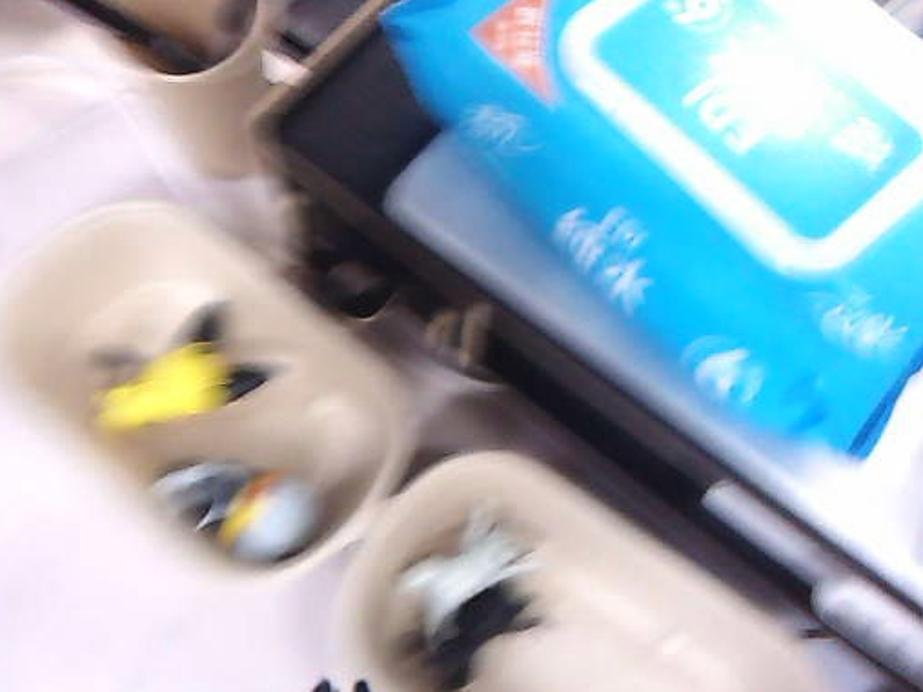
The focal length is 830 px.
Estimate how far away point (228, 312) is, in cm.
40.7
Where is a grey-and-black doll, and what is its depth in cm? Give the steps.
Location: (461, 605)
Opposite edges: (410, 647), (530, 555)
Apparent size = sqrt((530 - 410)^2 + (647 - 555)^2) = 151 px
Physical size ≈ 6.5 cm
Distance = focal length * physical size / apparent size = 830 * 6.5 / 151 = 35.7 cm
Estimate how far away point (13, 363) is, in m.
0.36
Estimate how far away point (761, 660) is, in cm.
33.4
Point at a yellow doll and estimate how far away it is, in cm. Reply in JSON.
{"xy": [164, 390], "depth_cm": 37.0}
